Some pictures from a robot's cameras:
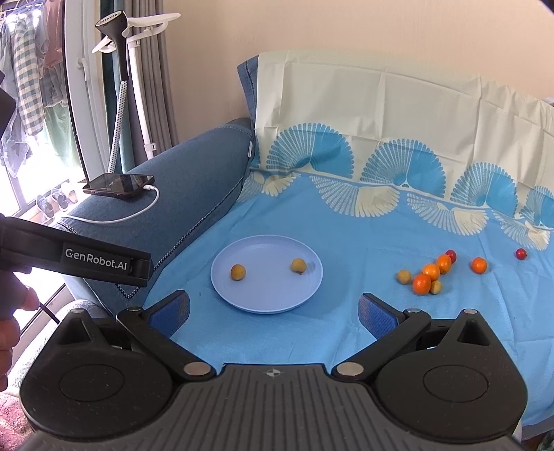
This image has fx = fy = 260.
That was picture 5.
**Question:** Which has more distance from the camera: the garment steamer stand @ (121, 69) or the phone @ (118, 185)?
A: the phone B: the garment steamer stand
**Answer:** B

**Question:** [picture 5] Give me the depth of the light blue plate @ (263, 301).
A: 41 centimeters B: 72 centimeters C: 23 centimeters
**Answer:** A

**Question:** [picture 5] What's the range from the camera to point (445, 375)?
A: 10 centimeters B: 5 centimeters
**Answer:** B

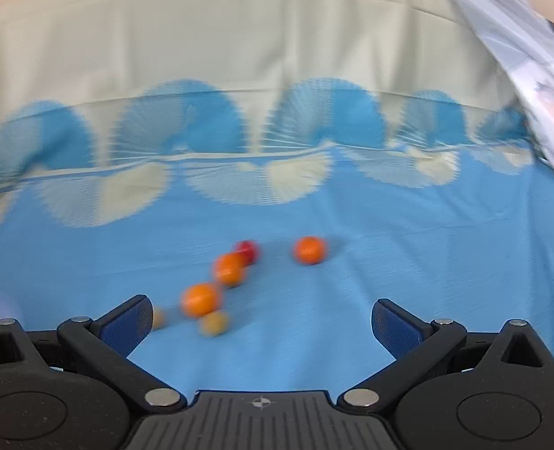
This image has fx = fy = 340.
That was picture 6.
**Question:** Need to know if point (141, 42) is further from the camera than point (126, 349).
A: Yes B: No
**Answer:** A

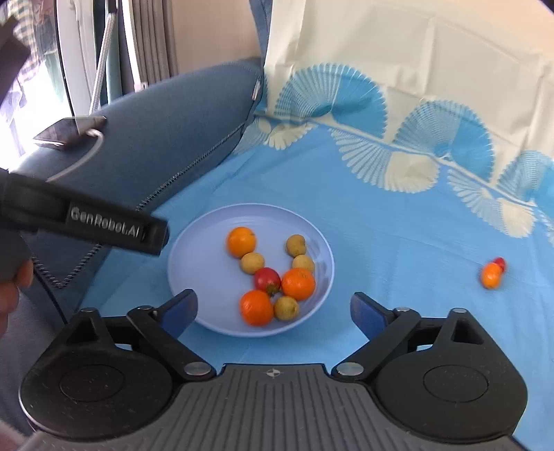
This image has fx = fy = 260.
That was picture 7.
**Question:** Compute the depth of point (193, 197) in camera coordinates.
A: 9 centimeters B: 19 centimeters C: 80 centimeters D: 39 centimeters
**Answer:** D

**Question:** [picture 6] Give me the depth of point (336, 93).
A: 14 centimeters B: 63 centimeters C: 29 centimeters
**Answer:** B

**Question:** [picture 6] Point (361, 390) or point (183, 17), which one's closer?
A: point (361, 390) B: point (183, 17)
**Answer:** A

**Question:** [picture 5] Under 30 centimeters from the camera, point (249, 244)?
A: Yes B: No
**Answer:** B

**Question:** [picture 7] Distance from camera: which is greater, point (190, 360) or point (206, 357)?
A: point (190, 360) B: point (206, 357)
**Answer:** B

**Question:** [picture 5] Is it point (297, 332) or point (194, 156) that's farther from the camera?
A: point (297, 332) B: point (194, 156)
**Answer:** B

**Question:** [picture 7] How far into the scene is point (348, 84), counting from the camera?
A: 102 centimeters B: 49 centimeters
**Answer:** B

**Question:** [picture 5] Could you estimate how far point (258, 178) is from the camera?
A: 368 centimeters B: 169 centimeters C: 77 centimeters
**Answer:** C

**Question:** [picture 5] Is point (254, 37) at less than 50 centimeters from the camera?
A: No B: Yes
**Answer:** A

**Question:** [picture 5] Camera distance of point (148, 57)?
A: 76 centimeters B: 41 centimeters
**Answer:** A

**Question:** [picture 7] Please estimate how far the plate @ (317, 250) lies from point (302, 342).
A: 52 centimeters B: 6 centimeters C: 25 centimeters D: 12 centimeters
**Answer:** D

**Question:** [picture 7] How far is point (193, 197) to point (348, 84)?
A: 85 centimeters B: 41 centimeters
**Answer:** B

